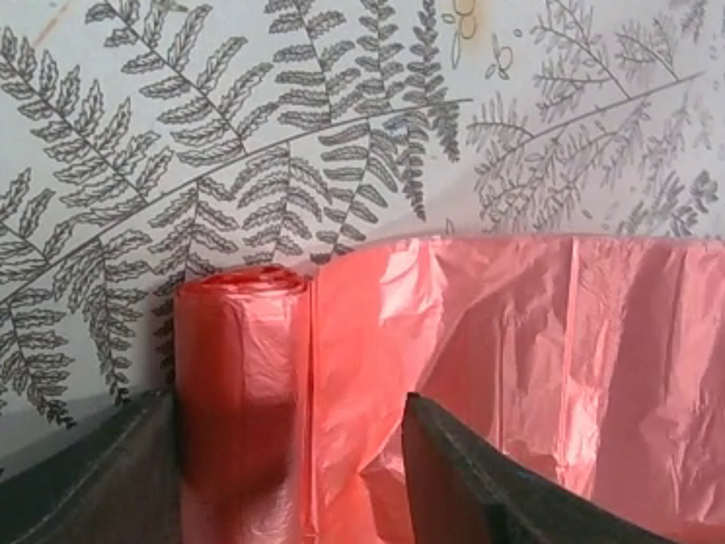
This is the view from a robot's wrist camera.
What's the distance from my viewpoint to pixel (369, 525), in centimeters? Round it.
20 cm

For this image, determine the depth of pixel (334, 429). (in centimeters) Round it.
18 cm

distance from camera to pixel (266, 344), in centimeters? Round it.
14 cm

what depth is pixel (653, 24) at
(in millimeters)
277 mm

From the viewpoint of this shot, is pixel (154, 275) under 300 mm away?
yes

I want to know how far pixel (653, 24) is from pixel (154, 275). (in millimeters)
212 mm

